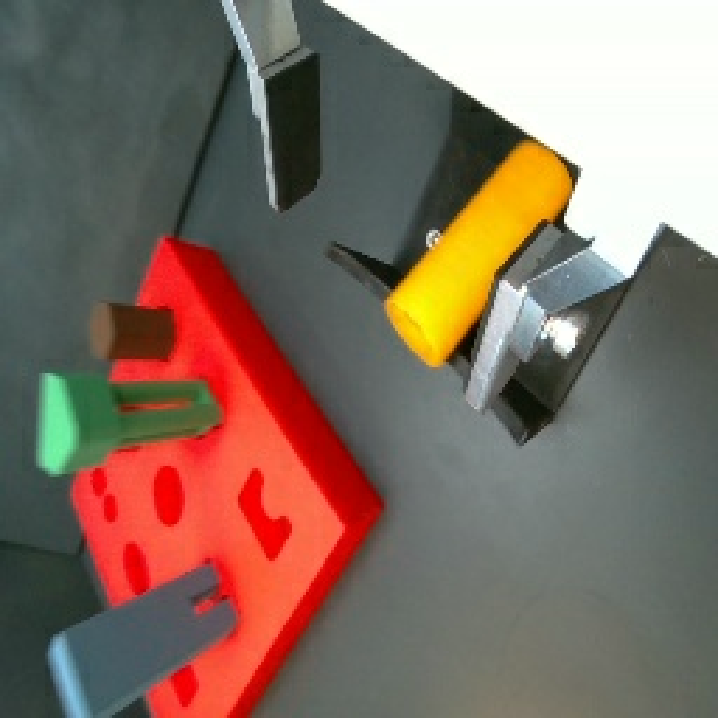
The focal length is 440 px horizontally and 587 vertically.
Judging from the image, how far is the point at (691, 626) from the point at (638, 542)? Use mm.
Around 34 mm.

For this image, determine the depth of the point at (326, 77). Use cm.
Somewhere near 32.3 cm.

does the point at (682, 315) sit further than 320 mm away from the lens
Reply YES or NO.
NO

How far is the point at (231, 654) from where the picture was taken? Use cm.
Maybe 30.6 cm.

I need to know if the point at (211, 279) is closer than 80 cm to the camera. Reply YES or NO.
YES

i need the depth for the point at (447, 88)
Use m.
The depth is 0.273 m.

